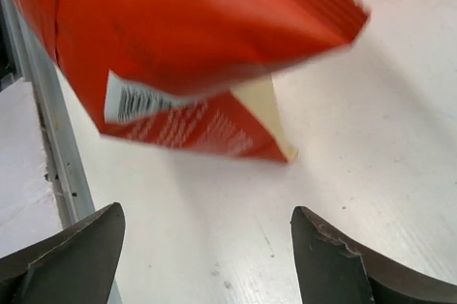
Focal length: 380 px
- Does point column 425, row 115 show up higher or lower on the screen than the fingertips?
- Point column 425, row 115 is higher in the shot.
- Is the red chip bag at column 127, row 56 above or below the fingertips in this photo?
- The red chip bag at column 127, row 56 appears above the fingertips in the photo.
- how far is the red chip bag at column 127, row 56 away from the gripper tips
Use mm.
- I'd put it at 67 mm.
